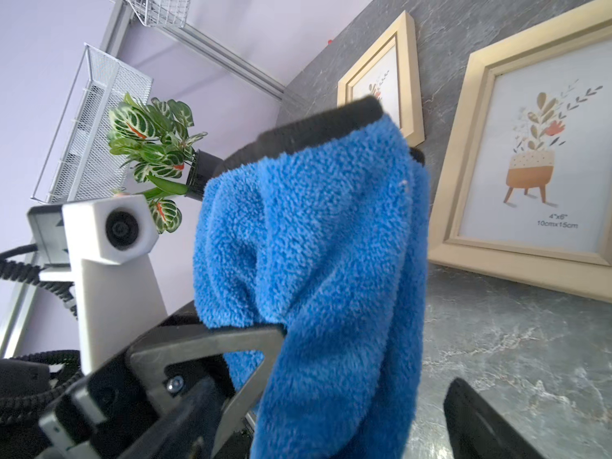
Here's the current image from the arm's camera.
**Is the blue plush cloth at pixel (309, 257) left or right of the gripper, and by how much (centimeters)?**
Left: 1.1 cm

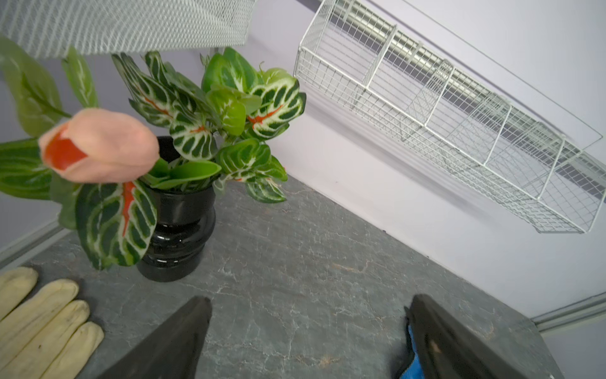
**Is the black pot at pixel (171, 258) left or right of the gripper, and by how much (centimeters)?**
Left: 17.1 cm

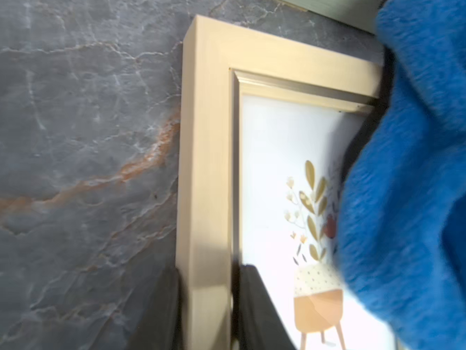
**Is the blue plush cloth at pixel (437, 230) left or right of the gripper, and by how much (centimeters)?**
Right: 8.8 cm

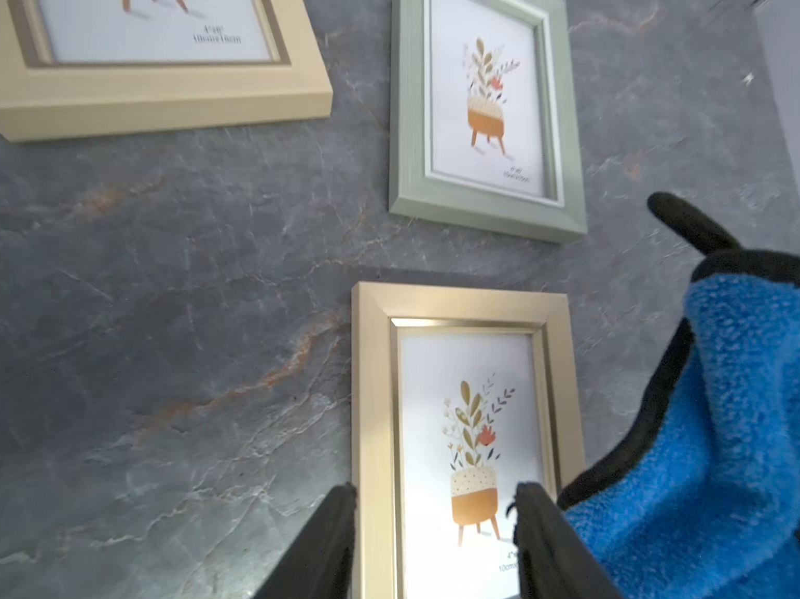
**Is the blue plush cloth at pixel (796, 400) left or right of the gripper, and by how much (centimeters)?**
Right: 10.3 cm

